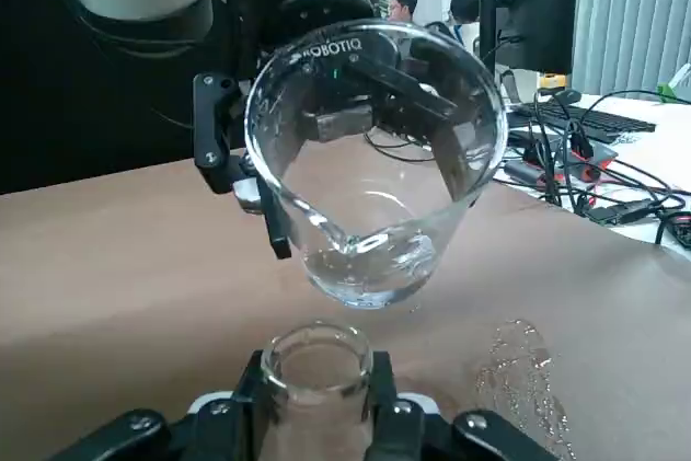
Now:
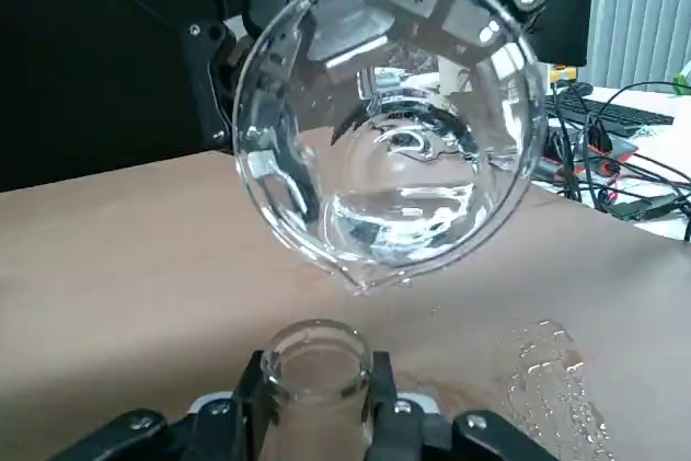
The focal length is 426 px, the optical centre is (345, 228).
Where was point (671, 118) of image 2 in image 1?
[653, 126]
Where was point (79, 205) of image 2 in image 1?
[72, 208]
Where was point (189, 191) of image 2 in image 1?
[182, 195]
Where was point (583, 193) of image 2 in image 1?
[563, 198]
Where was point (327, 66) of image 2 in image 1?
moved
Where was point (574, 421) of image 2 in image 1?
[537, 414]
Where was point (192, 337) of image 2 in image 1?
[178, 337]
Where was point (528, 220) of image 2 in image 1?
[508, 224]
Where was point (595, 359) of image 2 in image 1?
[561, 356]
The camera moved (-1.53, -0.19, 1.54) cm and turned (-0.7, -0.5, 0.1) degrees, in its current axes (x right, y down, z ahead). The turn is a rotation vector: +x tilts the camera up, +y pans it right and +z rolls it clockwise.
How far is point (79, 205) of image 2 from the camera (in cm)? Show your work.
Match in image 1: (72, 208)
Lens distortion: small
Corrected for the turn = (72, 208) rotated by (0.7, 0.5, -0.1) degrees = (77, 203)
Shift in x = 77 - 79 = -2 px, too small to triangulate
Estimated depth ~ 92.8 cm
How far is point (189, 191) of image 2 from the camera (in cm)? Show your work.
Match in image 1: (182, 195)
Lens distortion: small
Corrected for the turn = (182, 195) rotated by (0.7, 0.5, -0.1) degrees = (186, 190)
Shift in x = 186 - 189 = -3 px, too small to triangulate
Estimated depth ~ 91.0 cm
